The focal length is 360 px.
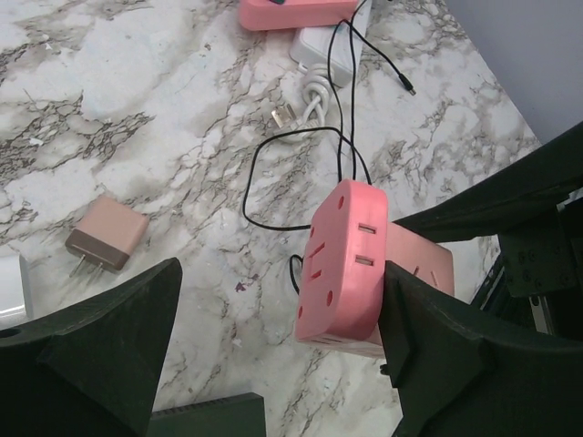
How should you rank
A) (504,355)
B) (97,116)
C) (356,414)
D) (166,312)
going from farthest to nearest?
(356,414)
(97,116)
(166,312)
(504,355)

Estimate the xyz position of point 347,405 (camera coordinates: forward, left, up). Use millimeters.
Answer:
(333, -50, -172)

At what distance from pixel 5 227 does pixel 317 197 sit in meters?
0.264

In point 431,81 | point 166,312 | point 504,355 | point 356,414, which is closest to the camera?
point 504,355

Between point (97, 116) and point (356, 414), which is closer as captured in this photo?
point (97, 116)

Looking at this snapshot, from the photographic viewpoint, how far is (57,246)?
260 mm

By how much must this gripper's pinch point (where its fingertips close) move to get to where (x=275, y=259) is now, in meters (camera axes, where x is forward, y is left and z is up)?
(0.189, 0.011, -0.015)

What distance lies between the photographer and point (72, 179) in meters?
0.276

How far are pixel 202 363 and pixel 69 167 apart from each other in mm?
188

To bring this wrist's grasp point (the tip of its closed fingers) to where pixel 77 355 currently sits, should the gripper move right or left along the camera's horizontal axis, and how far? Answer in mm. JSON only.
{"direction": "left", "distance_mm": 41}

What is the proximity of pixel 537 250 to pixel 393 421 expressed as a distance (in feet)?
0.833

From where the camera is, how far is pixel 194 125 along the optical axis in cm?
33.5

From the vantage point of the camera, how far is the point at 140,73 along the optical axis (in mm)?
324

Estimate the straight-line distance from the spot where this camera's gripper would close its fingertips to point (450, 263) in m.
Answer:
0.097

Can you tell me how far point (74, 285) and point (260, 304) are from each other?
0.146 metres

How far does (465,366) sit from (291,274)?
26.9 cm

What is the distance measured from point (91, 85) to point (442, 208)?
297mm

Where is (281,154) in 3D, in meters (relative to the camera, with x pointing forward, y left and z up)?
(0.372, 0.013, 0.071)

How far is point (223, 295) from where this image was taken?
307 millimetres

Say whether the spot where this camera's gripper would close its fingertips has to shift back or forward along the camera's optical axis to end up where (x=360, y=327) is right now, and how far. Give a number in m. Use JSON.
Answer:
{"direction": "back", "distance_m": 0.019}

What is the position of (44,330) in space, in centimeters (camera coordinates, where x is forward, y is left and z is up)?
(7.7, 5.5, -2.4)

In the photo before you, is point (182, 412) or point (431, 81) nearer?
point (182, 412)

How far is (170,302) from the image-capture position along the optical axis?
13.7cm

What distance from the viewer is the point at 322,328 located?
0.446 ft

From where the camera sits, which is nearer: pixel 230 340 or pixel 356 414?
pixel 230 340

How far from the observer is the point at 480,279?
46.5 cm

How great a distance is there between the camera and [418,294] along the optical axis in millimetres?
104
